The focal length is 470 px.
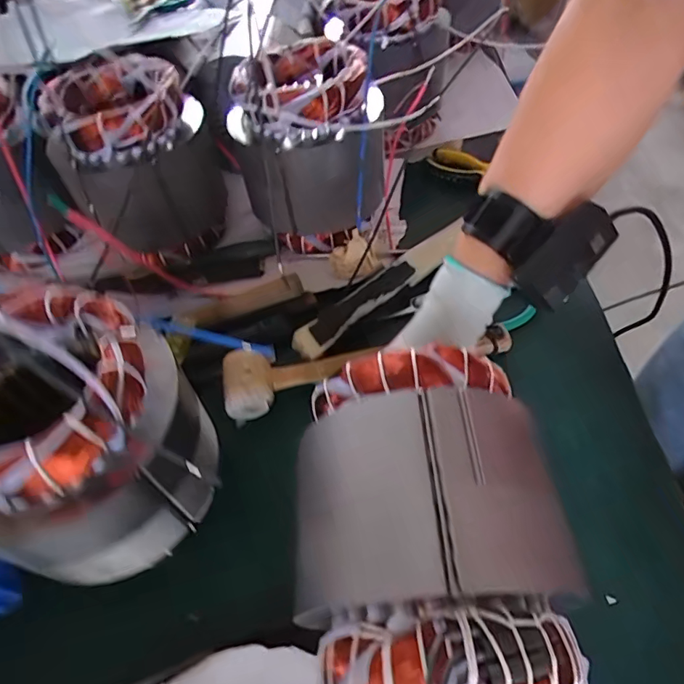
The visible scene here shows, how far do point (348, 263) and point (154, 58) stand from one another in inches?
11.12

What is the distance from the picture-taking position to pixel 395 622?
0.215 metres

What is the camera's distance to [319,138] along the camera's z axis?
1.500 ft

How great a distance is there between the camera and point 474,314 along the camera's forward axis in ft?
1.136

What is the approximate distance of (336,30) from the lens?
64.1cm

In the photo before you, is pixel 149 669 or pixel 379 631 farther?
pixel 149 669

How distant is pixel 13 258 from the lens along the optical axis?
55.0 centimetres

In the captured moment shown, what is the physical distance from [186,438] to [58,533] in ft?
0.284

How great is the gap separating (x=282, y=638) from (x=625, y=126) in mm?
400

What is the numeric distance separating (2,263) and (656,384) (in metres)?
0.774

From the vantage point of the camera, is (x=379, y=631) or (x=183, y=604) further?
(x=183, y=604)

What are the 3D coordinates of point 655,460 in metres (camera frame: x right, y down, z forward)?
(0.284, 0.108, 0.430)

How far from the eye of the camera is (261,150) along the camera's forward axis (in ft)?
1.517

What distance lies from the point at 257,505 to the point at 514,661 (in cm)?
25.0

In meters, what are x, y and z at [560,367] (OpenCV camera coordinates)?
(0.217, 0.025, 0.471)

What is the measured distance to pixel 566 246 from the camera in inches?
11.81

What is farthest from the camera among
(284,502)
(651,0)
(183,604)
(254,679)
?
(284,502)

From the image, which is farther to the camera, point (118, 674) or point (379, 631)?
point (118, 674)

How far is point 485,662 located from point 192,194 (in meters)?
0.503

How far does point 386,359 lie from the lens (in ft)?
0.942

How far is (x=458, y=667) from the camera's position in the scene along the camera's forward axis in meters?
0.193

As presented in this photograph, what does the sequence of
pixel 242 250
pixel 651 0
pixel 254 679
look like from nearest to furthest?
pixel 651 0, pixel 254 679, pixel 242 250

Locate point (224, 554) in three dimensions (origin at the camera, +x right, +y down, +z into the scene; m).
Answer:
(-0.095, 0.170, 0.380)
